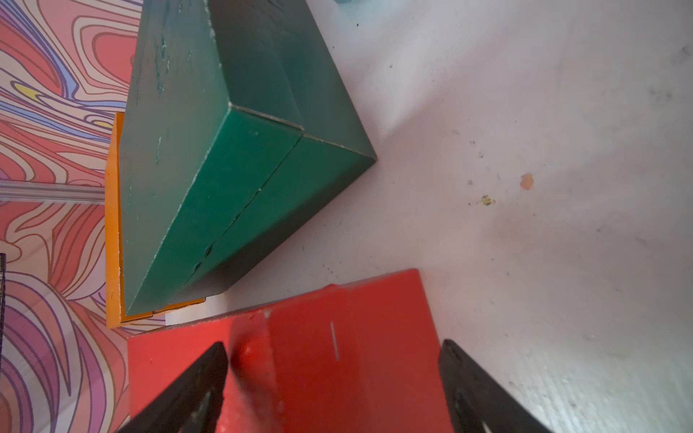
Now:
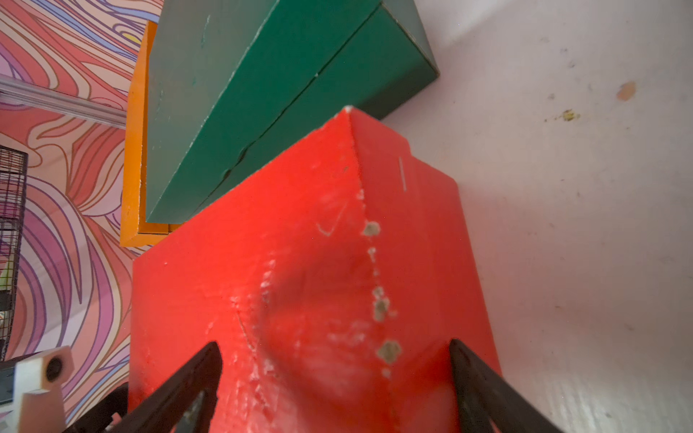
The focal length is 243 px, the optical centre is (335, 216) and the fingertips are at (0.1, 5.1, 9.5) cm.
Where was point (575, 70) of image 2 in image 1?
[484, 161]
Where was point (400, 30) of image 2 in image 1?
[329, 144]
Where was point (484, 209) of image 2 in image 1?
[433, 284]
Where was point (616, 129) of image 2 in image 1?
[525, 215]
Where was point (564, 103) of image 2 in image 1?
[481, 188]
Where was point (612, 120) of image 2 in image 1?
[521, 206]
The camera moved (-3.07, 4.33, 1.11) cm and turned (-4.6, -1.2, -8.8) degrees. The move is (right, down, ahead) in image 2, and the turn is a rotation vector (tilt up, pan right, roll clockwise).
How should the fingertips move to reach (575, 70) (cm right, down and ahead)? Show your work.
In image 1: (484, 161)
Lens distortion: small
Without the rotation = (484, 161) rotated by (4.6, 1.2, 8.8) degrees = (502, 164)
Parallax in y = 164 − 70 = 94 px
Pixels from centre = 164 − 216 = -52 px
Depth = (focal length × move down − pixels from centre × move ahead) / parallax = (243 × 4.33 − (-52) × 1.11) / 94 = (1052.19 − (-57.72)) / 94 = 1109.91 / 94 = 11.8 cm
Right of the camera ≈ 11.7 cm
Down from the camera ≈ -6.6 cm
Offset = (right, down, depth) − fingertips = (11.7, -6.6, 11.8) − (0.1, 5.1, 9.5) = (11.6, -11.7, 2.3) cm
Between the fingers? no
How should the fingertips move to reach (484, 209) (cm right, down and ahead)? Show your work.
In image 1: (433, 284)
Lens distortion: small
Without the rotation = (433, 284) rotated by (4.6, 1.2, 8.8) degrees = (427, 278)
Parallax in y = 278 − 209 = 69 px
Pixels from centre = 278 − 216 = 62 px
Depth = (focal length × move down − pixels from centre × move ahead) / parallax = (243 × 4.33 − 62 × 1.11) / 69 = (1052.19 − 68.82) / 69 = 983.37 / 69 = 14.3 cm
Right of the camera = (x − centre x) × depth / focal length = (484 − 335) × 14.3 / 243 = 8.8 cm
Down from the camera = (y − centre y) × depth / focal length = (209 − 216) × 14.3 / 243 = -0.4 cm
Offset = (right, down, depth) − fingertips = (8.8, -0.4, 14.3) − (0.1, 5.1, 9.5) = (8.7, -5.5, 4.8) cm
Between the fingers? no
